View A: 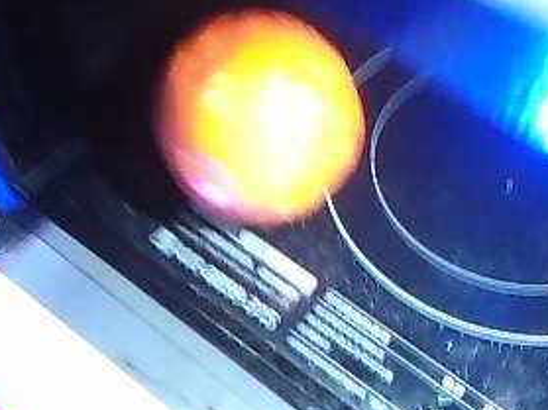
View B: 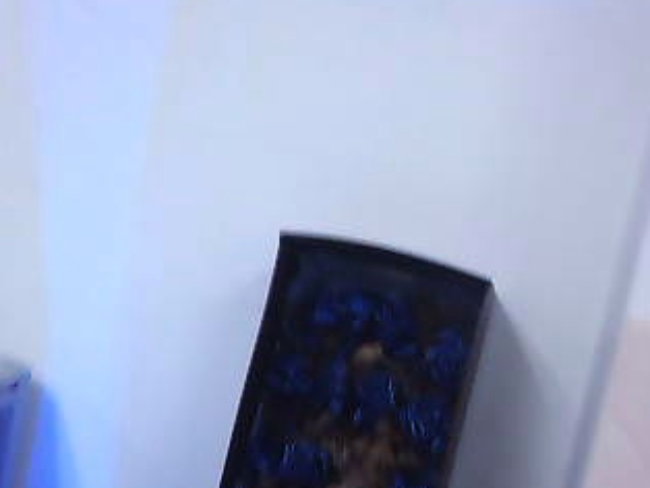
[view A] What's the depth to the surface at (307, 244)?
352 mm
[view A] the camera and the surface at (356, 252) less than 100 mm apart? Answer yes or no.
No
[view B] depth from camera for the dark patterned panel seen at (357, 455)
921 mm
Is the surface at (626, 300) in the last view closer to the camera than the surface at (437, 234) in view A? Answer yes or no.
No
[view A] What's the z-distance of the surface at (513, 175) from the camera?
368 mm
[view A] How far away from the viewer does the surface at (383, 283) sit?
343 mm
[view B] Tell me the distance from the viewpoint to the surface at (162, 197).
1058 mm
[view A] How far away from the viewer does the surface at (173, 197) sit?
365 mm
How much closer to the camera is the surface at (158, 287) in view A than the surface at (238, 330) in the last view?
694 mm
